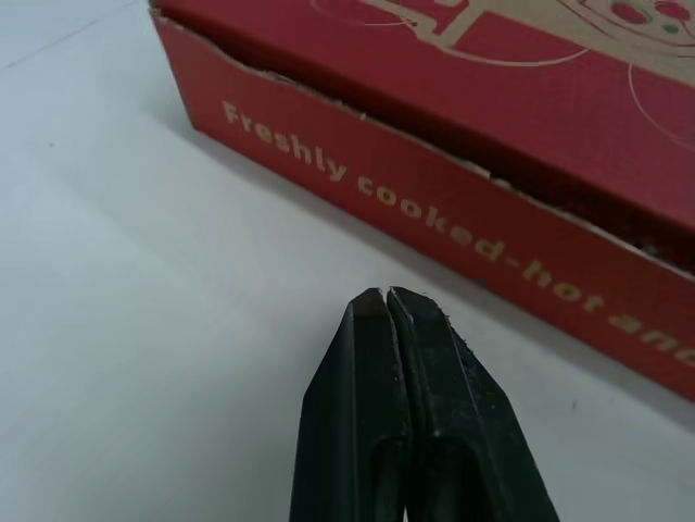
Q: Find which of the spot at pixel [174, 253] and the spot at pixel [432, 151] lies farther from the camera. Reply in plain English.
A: The more distant is the spot at pixel [174, 253].
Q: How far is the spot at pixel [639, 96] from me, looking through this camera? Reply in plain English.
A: 9.9 centimeters, roughly.
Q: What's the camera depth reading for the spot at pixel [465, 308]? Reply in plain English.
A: 12.0 centimeters.
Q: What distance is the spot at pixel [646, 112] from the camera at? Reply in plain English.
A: 9.6 centimeters, roughly.
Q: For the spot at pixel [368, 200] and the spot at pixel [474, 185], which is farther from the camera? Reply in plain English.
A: That would be the spot at pixel [368, 200].
